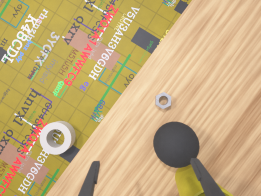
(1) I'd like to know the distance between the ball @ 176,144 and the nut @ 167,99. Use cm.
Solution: 8.3 centimeters.
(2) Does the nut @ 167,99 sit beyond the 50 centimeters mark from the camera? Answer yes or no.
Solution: No.
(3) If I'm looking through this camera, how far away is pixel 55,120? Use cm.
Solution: 28.2 centimeters.
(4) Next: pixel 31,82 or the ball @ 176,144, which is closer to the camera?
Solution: The ball @ 176,144.
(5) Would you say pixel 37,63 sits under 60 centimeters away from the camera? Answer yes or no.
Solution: Yes.
